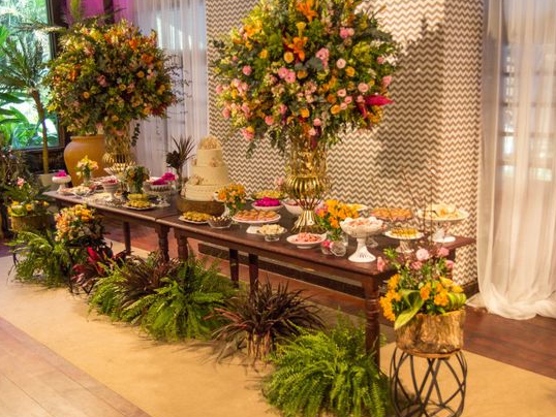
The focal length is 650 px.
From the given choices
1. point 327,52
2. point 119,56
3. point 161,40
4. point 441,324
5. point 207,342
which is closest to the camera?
point 441,324

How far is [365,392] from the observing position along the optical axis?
3388mm

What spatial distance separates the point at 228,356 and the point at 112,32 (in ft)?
10.3

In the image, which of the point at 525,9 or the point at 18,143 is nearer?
the point at 525,9

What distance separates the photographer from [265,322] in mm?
4231

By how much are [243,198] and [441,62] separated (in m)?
1.83

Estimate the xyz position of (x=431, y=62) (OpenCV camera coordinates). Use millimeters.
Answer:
(1177, -1121, 4967)

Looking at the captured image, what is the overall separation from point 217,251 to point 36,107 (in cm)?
410

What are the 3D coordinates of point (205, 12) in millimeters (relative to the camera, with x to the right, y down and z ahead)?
(-847, -2278, 7537)

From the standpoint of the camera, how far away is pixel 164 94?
6.08 meters

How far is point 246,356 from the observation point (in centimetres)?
432

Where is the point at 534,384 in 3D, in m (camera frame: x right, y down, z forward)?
(1.51, 1.04, 3.82)

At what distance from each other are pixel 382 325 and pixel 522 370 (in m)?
1.12

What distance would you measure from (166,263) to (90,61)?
6.38ft

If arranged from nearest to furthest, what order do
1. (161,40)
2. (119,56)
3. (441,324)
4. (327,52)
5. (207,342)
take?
1. (441,324)
2. (327,52)
3. (207,342)
4. (119,56)
5. (161,40)

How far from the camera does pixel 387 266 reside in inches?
137

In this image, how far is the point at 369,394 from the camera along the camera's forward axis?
343 cm

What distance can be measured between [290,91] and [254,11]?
605 millimetres

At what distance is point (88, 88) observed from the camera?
5694mm

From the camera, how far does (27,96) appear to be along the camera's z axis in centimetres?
934

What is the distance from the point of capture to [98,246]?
5.94 meters

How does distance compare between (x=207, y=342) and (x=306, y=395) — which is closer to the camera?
(x=306, y=395)

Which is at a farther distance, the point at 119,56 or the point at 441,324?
the point at 119,56
